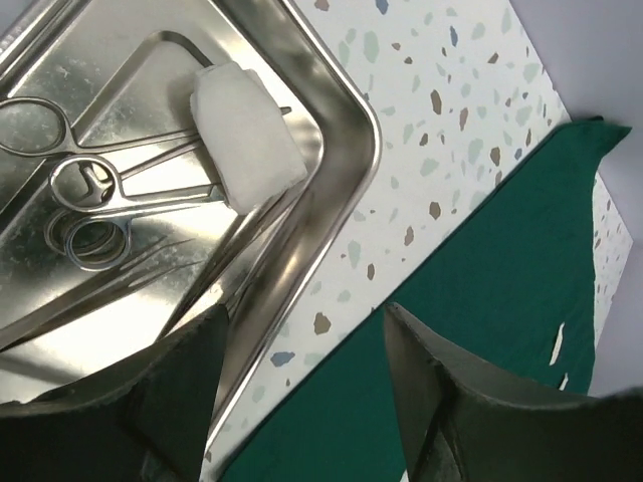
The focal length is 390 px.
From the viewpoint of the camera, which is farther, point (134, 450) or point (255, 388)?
point (255, 388)

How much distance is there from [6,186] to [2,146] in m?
0.016

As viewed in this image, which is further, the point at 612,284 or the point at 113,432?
the point at 612,284

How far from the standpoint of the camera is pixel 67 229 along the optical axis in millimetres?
176

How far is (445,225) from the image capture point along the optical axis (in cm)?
36.7

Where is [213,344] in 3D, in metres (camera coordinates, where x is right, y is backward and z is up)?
(-0.037, -0.127, -0.033)

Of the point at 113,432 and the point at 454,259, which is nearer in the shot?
the point at 113,432

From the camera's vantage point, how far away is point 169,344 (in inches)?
4.00

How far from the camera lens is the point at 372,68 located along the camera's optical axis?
0.898 ft

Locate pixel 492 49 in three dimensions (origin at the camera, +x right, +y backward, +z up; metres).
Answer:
(0.153, -0.359, 0.180)

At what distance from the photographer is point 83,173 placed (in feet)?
0.578

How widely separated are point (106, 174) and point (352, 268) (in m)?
0.177

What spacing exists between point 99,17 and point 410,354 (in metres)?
0.187

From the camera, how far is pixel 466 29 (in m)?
0.330

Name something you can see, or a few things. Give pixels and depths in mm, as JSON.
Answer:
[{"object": "scissors", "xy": [90, 201], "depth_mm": 181}, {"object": "metal tray", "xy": [337, 122], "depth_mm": 239}]

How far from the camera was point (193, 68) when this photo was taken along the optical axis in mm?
197

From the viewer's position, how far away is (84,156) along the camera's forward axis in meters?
0.174

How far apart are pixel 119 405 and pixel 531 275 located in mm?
527
